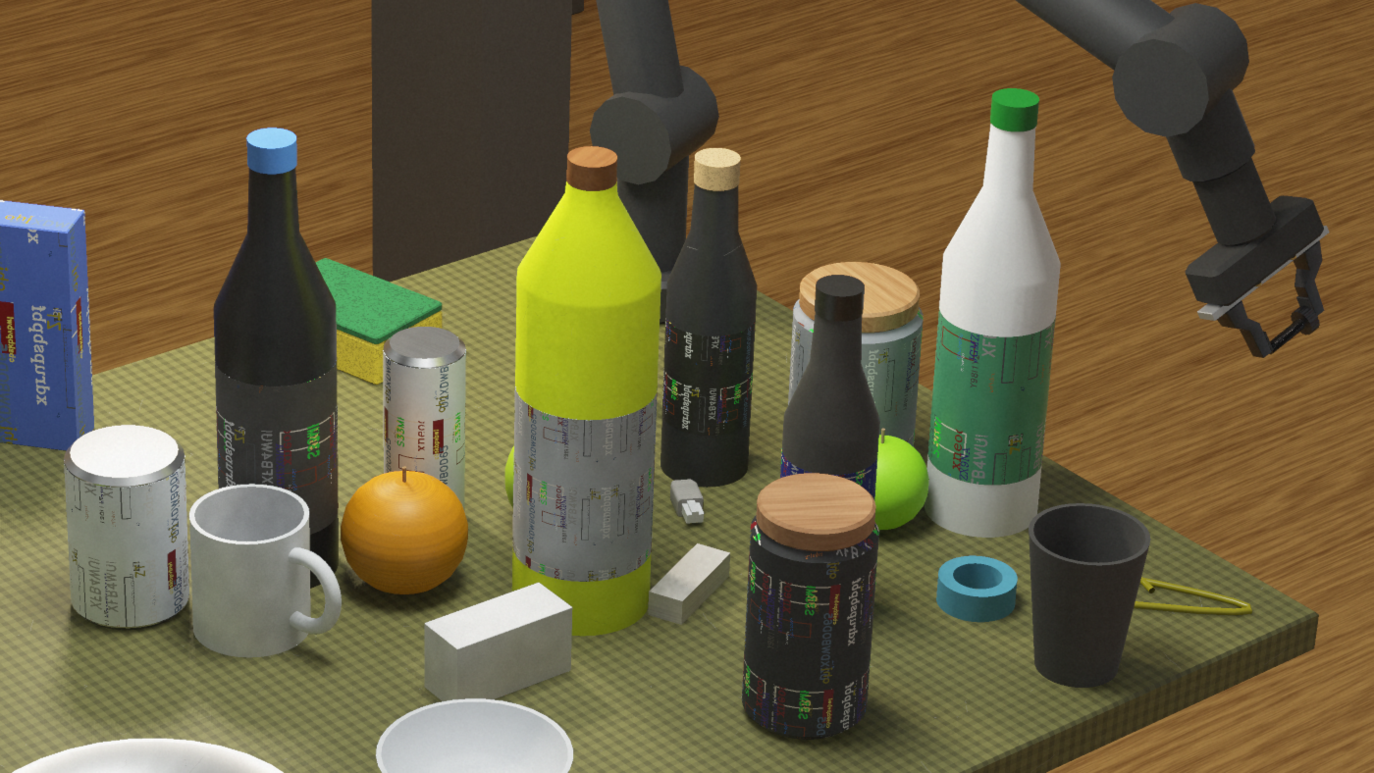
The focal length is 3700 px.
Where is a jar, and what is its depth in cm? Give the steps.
Position in the image: (810, 606)
Endpoints: (800, 739), (818, 473)
Apparent size = sqrt((818 - 800)^2 + (739 - 473)^2) = 267 px
Physical size ≈ 16.0 cm
Depth = focal length * physical size / apparent size = 3700 * 16.0 / 267 = 221.7 cm
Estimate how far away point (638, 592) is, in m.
2.33
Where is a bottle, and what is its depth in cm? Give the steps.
Position in the image: (994, 341)
Endpoints: (976, 535), (1017, 88)
Apparent size = sqrt((1017 - 976)^2 + (535 - 88)^2) = 449 px
Physical size ≈ 30.7 cm
Depth = focal length * physical size / apparent size = 3700 * 30.7 / 449 = 253.0 cm
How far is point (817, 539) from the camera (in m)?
2.16
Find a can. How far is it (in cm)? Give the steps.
Position in the image: (425, 405)
Endpoints: (424, 327), (424, 473)
Apparent size = 473 - 327 = 146 px
Physical size ≈ 9.5 cm
Depth = focal length * physical size / apparent size = 3700 * 9.5 / 146 = 240.8 cm
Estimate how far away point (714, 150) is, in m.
2.42
